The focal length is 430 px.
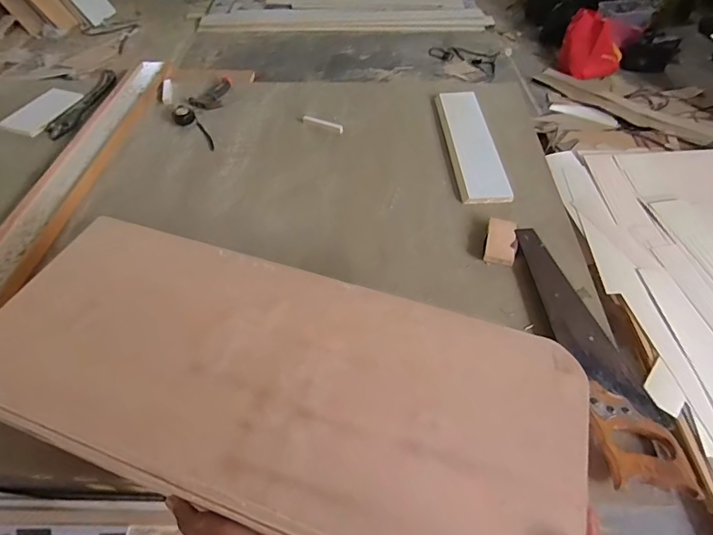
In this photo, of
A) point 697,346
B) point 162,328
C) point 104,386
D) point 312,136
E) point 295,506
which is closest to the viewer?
point 295,506

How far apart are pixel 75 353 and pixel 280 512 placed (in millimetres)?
350

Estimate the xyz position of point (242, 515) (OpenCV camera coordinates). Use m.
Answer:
(-0.128, 0.276, 0.477)

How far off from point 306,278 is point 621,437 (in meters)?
0.541

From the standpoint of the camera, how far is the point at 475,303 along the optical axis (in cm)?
85.2

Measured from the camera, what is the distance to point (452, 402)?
0.559 meters

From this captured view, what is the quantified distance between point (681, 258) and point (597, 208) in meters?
0.412

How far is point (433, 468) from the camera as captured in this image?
0.503 m

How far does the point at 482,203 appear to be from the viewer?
3.343 ft

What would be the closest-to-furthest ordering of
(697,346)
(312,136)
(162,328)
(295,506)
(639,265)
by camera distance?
(295,506) → (162,328) → (312,136) → (697,346) → (639,265)

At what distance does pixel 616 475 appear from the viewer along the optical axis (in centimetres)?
61.2

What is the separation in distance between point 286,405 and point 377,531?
7.14 inches

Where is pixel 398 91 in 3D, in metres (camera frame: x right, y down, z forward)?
(0.133, -0.553, 1.342)

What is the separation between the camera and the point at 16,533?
3.889ft

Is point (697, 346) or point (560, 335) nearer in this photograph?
point (560, 335)

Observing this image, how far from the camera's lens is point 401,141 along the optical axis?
1175 mm

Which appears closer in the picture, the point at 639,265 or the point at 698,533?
the point at 698,533

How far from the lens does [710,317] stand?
1.582 m

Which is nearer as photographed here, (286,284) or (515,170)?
(286,284)

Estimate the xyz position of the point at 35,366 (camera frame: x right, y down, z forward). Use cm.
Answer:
(-42.8, 13.3, 57.0)

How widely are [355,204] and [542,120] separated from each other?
1.992 m

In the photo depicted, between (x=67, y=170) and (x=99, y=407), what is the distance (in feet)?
2.623

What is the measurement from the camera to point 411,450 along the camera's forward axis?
1.692 ft
